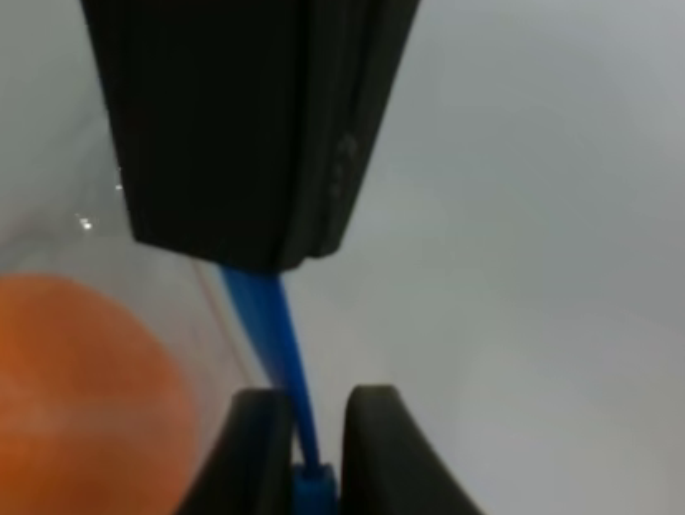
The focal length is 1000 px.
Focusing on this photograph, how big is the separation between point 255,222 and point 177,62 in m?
0.018

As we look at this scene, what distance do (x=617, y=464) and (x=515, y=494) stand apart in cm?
2.4

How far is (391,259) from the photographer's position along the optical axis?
0.265 meters

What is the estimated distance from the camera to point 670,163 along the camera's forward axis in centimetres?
24.3

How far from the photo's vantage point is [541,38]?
0.862 feet

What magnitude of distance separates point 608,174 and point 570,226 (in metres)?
0.015

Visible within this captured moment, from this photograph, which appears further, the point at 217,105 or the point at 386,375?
the point at 386,375

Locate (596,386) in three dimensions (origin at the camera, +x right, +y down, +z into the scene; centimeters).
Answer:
(5.8, 3.0, 23.8)

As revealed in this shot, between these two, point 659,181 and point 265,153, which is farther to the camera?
point 659,181

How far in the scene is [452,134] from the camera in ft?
0.873

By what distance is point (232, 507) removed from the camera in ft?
0.305

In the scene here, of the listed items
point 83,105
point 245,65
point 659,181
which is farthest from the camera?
point 83,105

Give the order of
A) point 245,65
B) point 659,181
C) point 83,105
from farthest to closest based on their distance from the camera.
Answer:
point 83,105 → point 659,181 → point 245,65

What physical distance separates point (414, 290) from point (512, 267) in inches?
1.01

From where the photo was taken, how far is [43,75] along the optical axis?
32.2 centimetres

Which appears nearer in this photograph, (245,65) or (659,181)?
(245,65)

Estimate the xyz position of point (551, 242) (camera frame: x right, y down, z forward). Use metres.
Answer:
(0.051, -0.004, 0.249)

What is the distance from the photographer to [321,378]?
0.868 ft

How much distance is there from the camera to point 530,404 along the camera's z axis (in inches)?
9.54

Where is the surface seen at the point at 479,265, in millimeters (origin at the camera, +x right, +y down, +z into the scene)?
(34, 2, 255)

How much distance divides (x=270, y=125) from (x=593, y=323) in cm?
16.0

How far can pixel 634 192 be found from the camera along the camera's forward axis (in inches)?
9.62

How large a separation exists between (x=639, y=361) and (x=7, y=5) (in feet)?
0.770
